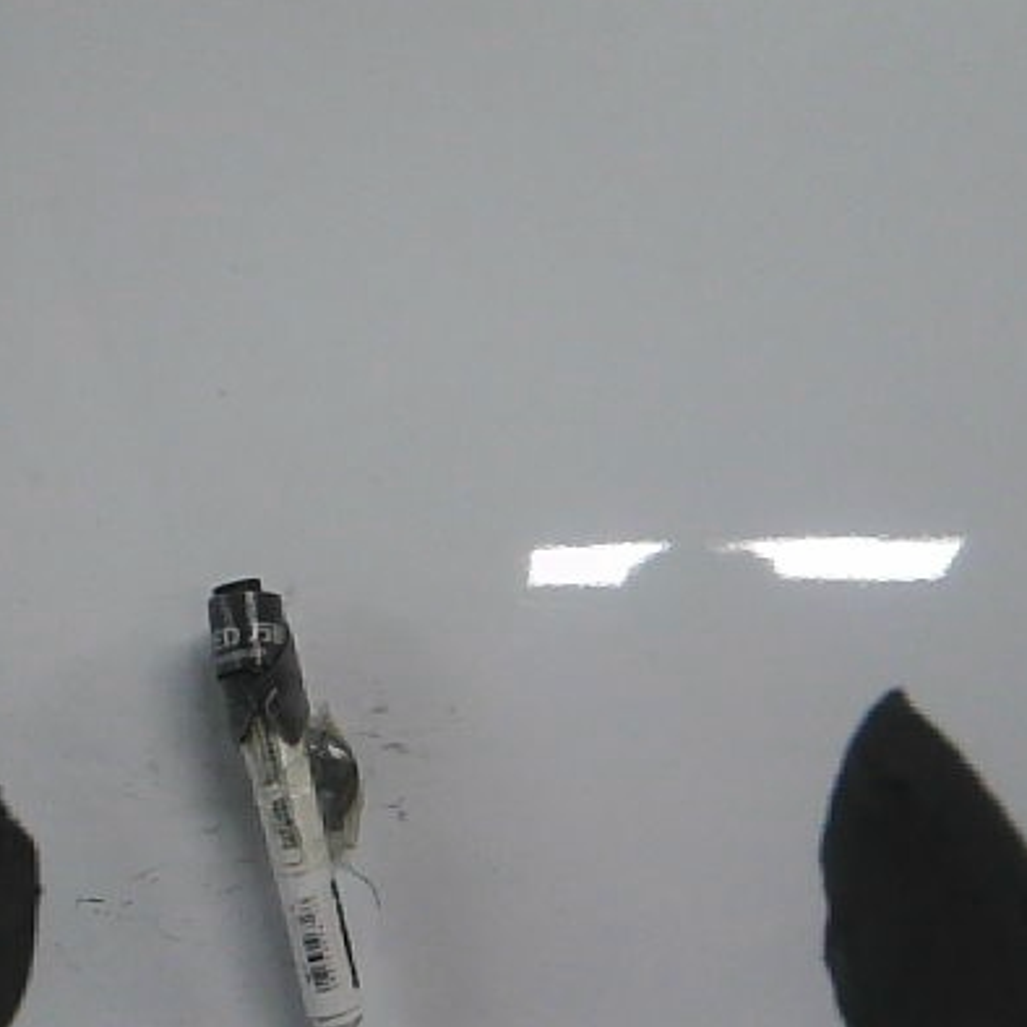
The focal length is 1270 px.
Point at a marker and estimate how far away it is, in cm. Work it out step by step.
Position in the image: (301, 762)
Edges: (248, 580), (361, 1006)
Span in the image = sqrt((361 - 248)^2 + (1006 - 580)^2) = 441 px
True span: about 11.2 cm
Depth = focal length * true span / span in the image = 1270 * 11.2 / 441 = 32.3 cm
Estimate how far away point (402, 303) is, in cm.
36.0
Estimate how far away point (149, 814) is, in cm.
35.0
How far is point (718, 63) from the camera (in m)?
0.364
